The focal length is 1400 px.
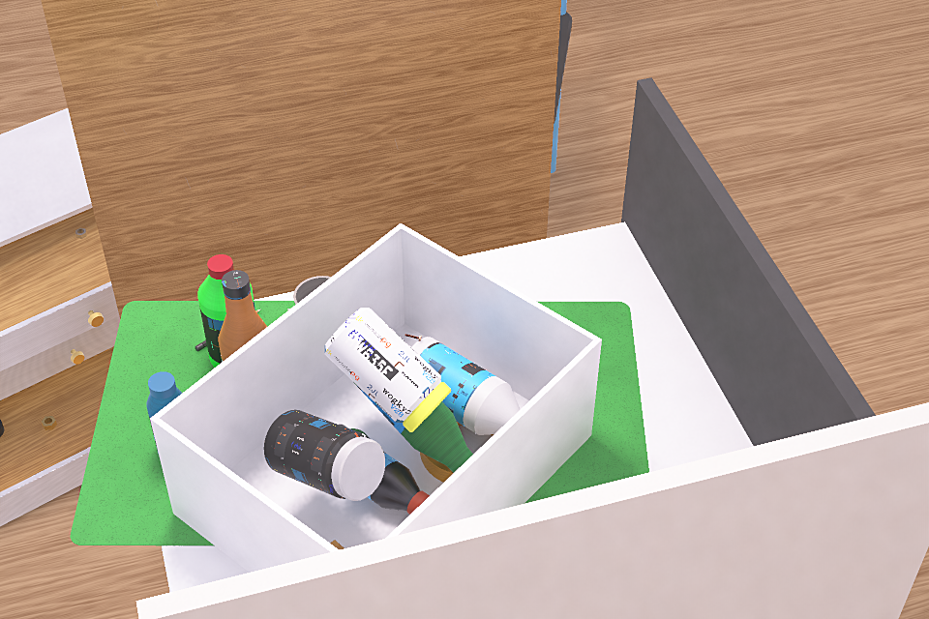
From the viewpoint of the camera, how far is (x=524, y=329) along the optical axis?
164.6cm

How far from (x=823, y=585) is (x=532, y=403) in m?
0.352

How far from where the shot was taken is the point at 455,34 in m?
2.064

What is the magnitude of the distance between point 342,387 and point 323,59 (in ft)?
1.779

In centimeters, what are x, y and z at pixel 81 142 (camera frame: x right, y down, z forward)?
(-54.5, -23.8, 200.1)

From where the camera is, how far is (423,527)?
4.676 feet

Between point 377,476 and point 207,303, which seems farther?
point 207,303

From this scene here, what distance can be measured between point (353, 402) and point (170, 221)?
587mm

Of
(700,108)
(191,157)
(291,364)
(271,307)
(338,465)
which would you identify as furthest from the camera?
(700,108)

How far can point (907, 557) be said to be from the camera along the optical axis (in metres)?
1.363

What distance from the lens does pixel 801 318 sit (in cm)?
150.5

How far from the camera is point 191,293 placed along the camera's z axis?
89.24 inches

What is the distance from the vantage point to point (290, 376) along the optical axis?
1.657 meters

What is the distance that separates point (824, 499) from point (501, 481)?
1.330ft

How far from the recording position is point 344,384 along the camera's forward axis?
1.742 meters

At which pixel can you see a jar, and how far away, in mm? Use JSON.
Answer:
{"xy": [386, 368], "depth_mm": 1516}

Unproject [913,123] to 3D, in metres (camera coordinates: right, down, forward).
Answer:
(1.151, -0.478, 3.605)

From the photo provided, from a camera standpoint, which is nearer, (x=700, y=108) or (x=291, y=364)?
(x=291, y=364)
